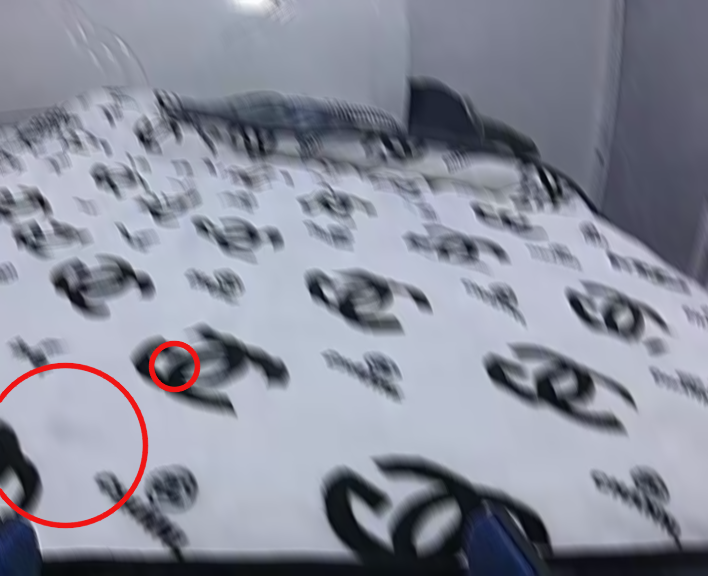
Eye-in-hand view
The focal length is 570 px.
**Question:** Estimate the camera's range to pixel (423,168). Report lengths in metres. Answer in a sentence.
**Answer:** In camera coordinates, pixel (423,168) has a depth of 1.013 metres.

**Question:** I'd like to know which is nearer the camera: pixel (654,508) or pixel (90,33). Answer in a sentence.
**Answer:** From the camera's viewpoint, the closer of pixel (654,508) and pixel (90,33) is pixel (654,508).

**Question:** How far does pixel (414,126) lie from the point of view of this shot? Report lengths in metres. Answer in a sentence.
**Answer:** Pixel (414,126) sits 2.168 metres from the camera.

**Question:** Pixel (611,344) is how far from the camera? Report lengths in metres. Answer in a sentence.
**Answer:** The camera is separated from pixel (611,344) by 0.491 metres.

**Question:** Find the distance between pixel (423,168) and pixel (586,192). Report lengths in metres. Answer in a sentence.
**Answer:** The distance from pixel (423,168) to pixel (586,192) is 2.023 metres.

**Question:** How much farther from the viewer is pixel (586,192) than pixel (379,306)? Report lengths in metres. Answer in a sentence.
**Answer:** How much farther pixel (586,192) is than pixel (379,306) from the camera: 2.191 metres.

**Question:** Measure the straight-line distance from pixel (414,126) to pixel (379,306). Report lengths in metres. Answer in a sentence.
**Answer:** The estimated distance from pixel (379,306) to pixel (414,126) is 1.788 metres.

